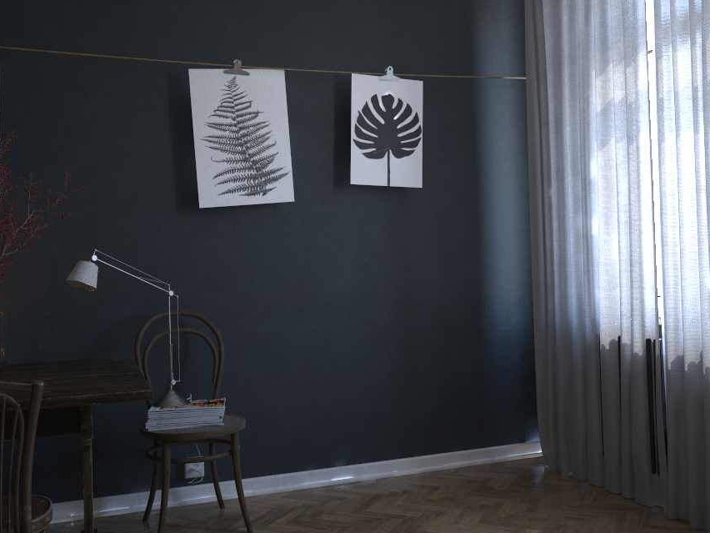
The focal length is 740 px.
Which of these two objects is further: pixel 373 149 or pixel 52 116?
pixel 373 149

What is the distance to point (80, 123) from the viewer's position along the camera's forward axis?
3.43m

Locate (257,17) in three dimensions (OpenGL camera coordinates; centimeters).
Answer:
(-49, 125, -373)

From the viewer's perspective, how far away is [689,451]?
2.94 m

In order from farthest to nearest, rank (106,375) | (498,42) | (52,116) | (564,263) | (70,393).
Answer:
(498,42) → (564,263) → (52,116) → (106,375) → (70,393)

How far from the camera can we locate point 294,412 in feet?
12.3

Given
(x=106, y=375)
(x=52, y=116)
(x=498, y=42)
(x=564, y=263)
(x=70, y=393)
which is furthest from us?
(x=498, y=42)

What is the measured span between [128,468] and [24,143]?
1.55 m

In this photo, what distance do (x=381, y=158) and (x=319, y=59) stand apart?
23.7 inches

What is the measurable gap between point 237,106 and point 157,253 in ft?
2.63

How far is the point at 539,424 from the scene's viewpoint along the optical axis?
13.0 ft

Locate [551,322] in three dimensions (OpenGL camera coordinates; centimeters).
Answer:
(105, -30, -391)

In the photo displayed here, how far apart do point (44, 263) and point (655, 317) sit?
2709 millimetres

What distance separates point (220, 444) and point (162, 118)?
1591 millimetres

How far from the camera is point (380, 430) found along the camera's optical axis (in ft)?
12.8

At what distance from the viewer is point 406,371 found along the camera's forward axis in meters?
3.96

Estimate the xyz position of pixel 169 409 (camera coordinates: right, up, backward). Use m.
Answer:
(-0.77, -0.59, -3.08)

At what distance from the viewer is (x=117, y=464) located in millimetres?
3457

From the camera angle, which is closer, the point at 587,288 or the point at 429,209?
the point at 587,288

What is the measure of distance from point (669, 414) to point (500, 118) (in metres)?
1.92

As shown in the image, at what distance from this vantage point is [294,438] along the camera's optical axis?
3.74 meters

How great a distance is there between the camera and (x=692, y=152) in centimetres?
294

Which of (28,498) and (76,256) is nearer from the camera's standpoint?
(28,498)
